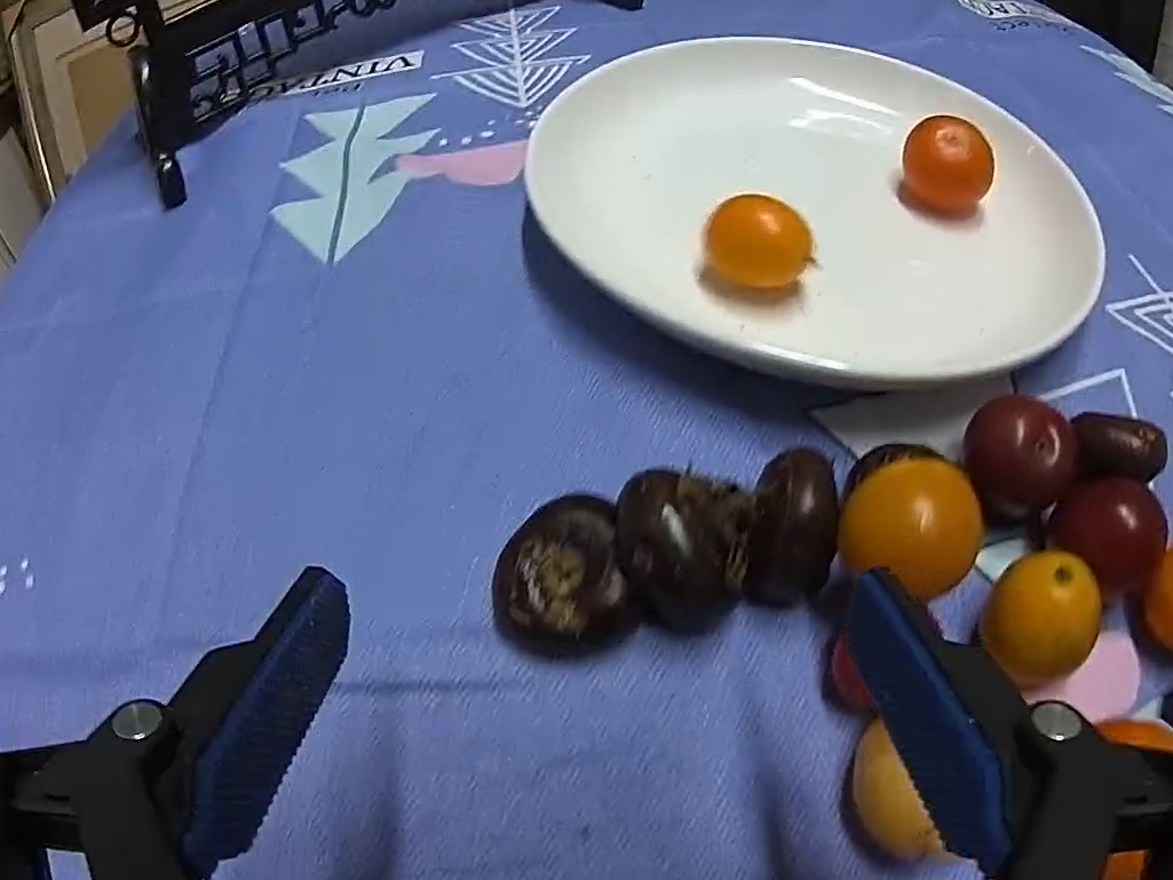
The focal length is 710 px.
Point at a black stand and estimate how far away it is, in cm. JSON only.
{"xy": [214, 58], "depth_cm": 39.0}
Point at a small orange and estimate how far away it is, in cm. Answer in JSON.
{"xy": [913, 514], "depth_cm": 14.8}
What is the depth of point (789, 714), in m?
0.17
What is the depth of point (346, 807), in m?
0.15
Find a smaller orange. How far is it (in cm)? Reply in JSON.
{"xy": [761, 245], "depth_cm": 23.2}
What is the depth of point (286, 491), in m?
0.22
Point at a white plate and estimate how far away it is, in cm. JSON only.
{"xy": [906, 296], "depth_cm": 25.5}
